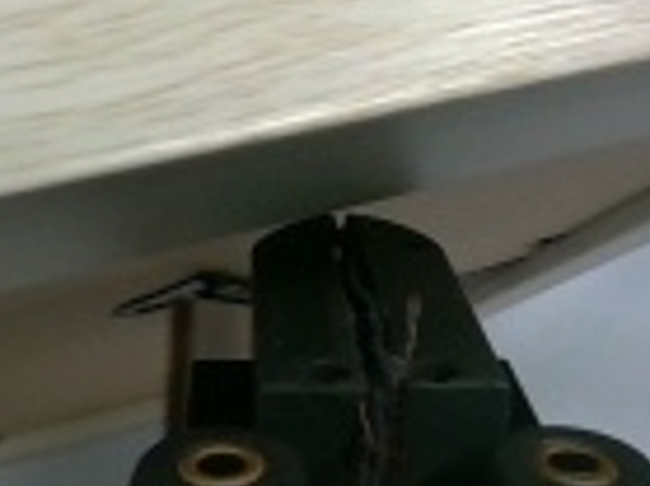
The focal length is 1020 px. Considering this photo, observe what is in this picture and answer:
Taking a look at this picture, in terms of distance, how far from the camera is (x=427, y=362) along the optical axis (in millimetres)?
83

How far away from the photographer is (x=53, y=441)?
0.786ft

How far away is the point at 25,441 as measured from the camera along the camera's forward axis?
23.8 centimetres

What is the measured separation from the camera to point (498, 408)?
0.263 feet

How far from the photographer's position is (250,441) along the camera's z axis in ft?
0.242

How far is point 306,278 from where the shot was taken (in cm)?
9.6

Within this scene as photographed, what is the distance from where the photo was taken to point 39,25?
0.070 meters

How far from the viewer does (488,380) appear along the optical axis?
0.264 ft

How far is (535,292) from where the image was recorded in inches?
10.84
